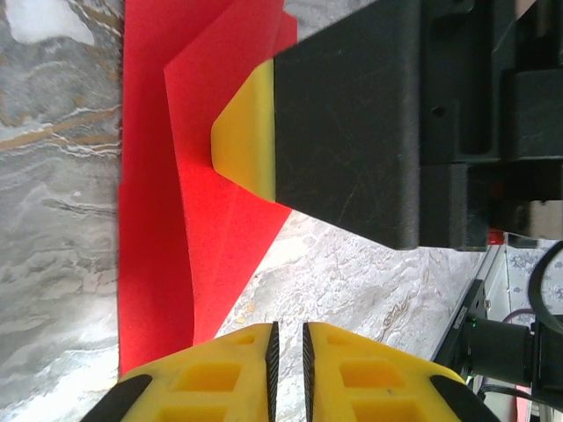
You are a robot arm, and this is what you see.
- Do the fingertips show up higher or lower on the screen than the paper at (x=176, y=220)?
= lower
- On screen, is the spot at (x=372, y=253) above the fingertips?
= yes
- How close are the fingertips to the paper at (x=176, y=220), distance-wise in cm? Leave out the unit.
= 6.3
